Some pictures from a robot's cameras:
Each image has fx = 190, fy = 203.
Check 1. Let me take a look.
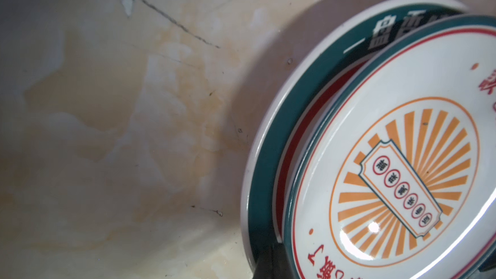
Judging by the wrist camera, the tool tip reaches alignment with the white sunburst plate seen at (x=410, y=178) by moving up.
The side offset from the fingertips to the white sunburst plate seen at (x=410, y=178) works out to 89 millimeters right.
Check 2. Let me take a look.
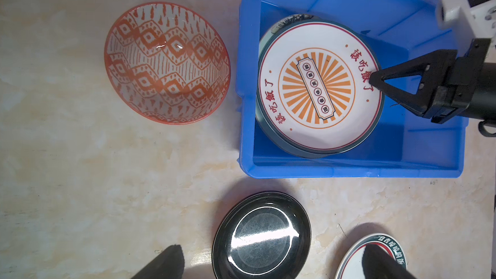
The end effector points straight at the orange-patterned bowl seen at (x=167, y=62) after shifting 124 millimeters left and 71 millimeters up.
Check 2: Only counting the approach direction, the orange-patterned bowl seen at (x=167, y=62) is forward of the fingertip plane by 197 millimeters.
